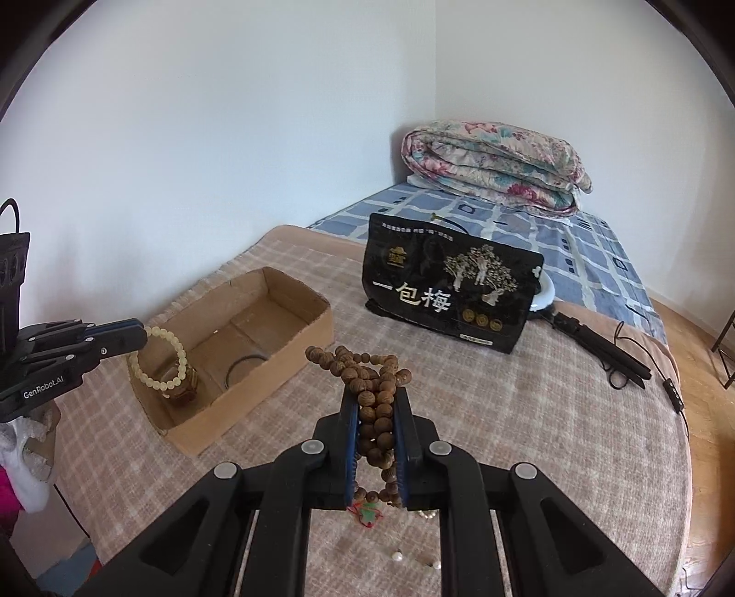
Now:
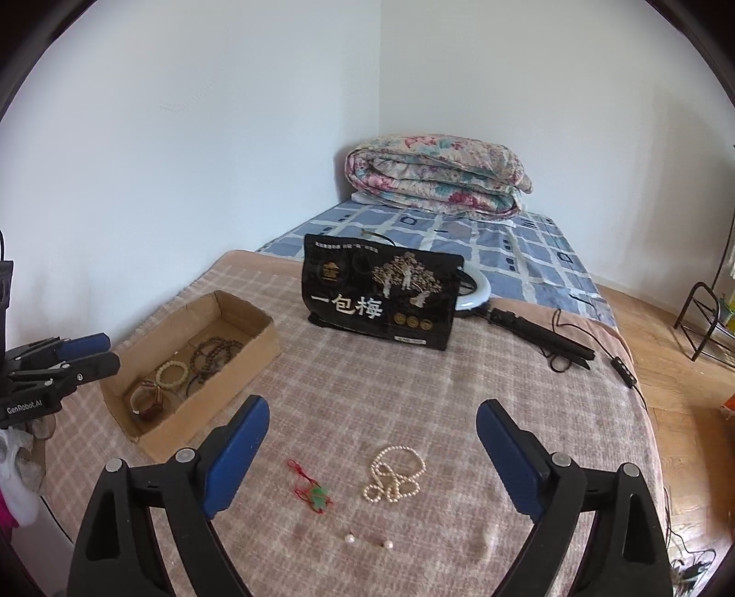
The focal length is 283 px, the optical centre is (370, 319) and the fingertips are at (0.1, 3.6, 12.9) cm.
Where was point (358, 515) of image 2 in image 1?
[409, 531]
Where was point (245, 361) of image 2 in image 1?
[297, 348]
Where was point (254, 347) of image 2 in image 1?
[308, 333]
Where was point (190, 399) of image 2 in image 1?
[232, 388]
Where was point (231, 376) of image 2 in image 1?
[279, 364]
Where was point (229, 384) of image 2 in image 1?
[276, 373]
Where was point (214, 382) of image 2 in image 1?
[261, 370]
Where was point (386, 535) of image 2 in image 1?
[436, 554]
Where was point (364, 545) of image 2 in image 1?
[412, 564]
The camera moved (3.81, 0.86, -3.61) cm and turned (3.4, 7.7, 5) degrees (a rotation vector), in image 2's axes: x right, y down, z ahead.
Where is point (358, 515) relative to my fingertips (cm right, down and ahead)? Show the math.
In image 1: (409, 531)
Lens distortion: too large to triangulate
Depth: about 23.1 cm
Right of the camera: about -1.2 cm
Down from the camera: about 19.4 cm
From the fingertips = (right, down, depth) - fingertips = (-1.2, 19.4, 23.1) - (0.1, 3.6, 12.9) = (-1.3, 15.8, 10.2) cm
Is that point where the fingertips would close? no
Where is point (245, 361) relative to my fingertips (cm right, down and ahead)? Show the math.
In image 1: (297, 348)
Lens distortion: too large to triangulate
Depth: about 33.9 cm
Right of the camera: about -16.1 cm
Down from the camera: about 5.5 cm
From the fingertips = (right, down, depth) - fingertips = (-16.1, 5.5, 33.9) - (0.1, 3.6, 12.9) = (-16.2, 1.9, 21.0) cm
Is that point where the fingertips would close? no
